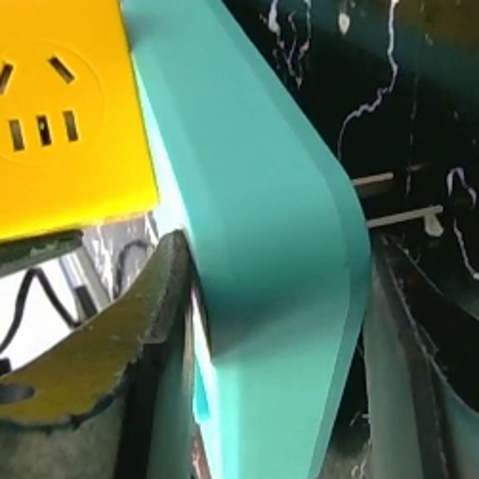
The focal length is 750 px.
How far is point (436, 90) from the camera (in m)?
0.142
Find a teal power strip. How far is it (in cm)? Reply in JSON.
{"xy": [264, 203], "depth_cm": 12.9}
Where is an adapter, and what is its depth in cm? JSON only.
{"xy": [14, 136], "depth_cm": 17.5}
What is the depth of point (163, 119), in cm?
15.5
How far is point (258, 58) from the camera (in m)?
0.178
